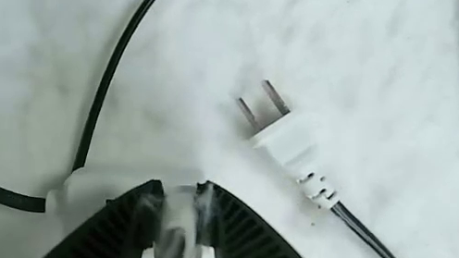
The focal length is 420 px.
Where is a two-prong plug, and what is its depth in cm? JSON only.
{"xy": [286, 139], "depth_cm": 16.2}
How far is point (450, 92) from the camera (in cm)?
17.2
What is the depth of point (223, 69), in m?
0.166
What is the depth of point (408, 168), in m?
0.171
